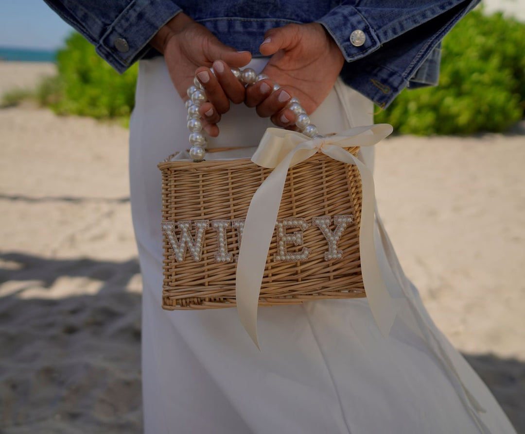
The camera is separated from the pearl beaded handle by 669mm.
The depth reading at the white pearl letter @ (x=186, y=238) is 656mm.
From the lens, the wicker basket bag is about 662mm away.
